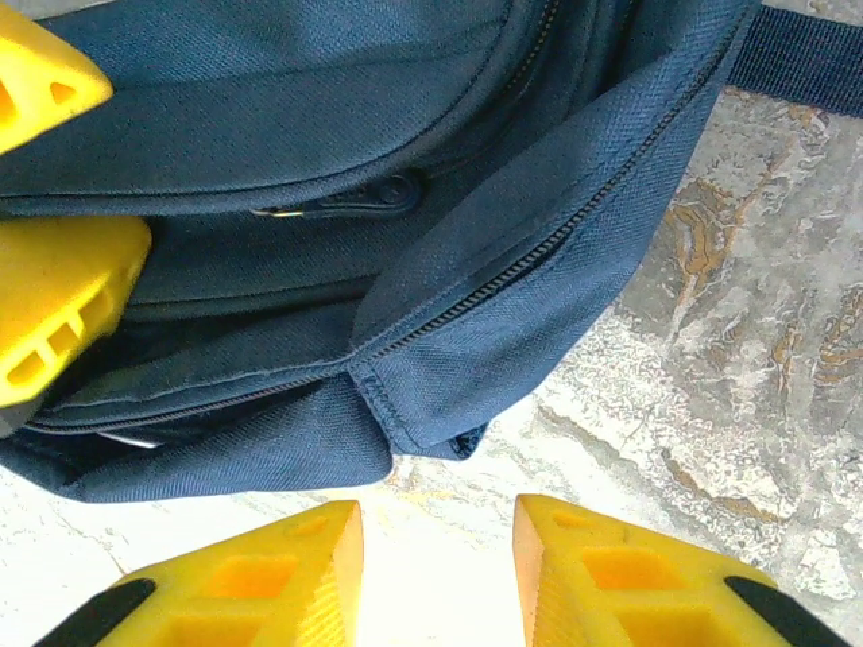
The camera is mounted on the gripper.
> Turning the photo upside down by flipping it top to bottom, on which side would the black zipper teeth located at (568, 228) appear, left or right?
Right.
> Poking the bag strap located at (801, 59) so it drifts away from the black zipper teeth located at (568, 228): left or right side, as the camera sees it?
Left.
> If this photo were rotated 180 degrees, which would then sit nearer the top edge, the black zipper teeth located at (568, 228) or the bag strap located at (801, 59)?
The black zipper teeth.
